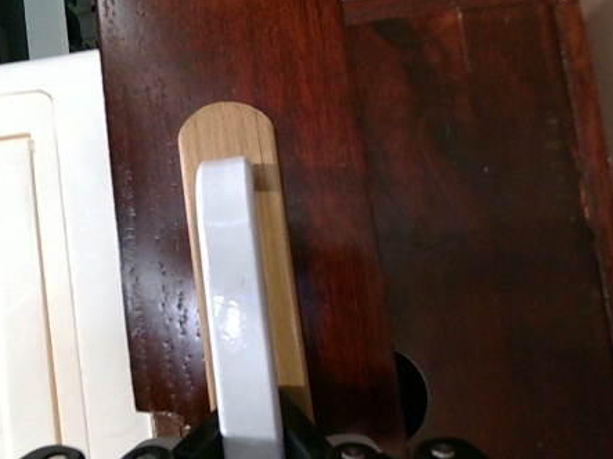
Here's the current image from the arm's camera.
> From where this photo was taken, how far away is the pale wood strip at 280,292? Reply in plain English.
In this image, the depth of the pale wood strip at 280,292 is roughly 145 mm.
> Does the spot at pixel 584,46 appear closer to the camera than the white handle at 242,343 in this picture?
No
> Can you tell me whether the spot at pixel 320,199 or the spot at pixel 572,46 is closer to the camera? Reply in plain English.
Checking the spot at pixel 320,199 against the spot at pixel 572,46, the one with less depth is the spot at pixel 320,199.
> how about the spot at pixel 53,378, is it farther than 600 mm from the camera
No
